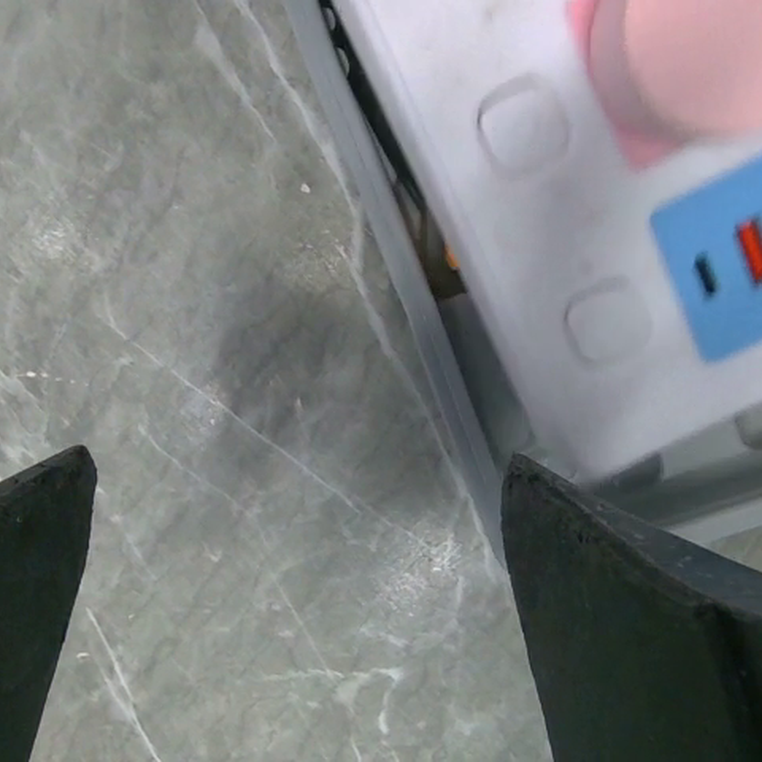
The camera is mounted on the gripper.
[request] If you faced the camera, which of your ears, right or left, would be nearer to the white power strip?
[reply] left
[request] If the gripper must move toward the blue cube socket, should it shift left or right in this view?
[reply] right
